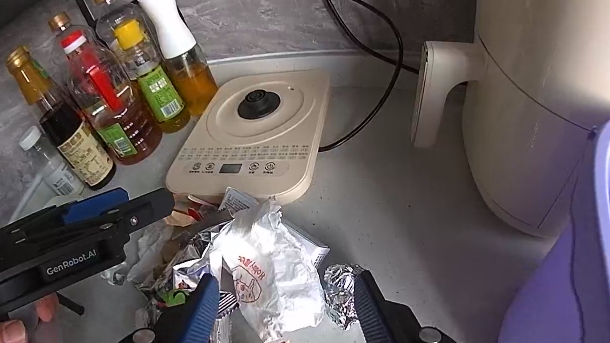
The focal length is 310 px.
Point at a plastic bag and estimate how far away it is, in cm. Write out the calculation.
Location: (277, 283)
Opposite edges: (233, 219), (299, 328)
Size in pixels = sqrt((299 - 233)**2 + (328 - 219)**2) = 127 px
Real size ~ 9.1 cm
Depth = focal length * real size / size in pixels = 310 * 9.1 / 127 = 22.2 cm
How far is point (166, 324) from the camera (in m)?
0.085
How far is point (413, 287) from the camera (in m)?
0.225
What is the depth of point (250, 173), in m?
0.307
